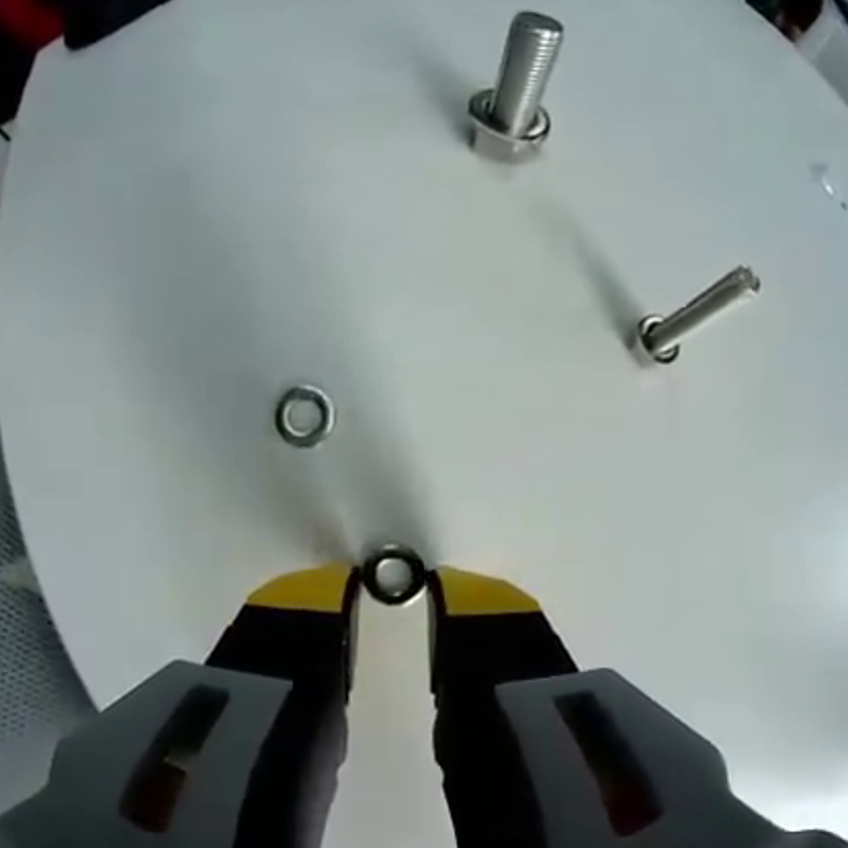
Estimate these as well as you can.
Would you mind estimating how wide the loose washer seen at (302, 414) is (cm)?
Looks like 1.9 cm.
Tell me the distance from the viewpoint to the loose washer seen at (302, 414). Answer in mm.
It's about 134 mm away.
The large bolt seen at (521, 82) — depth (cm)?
The depth is 12.5 cm.
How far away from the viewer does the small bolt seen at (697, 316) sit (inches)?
Roughly 4.2 in from the viewpoint.
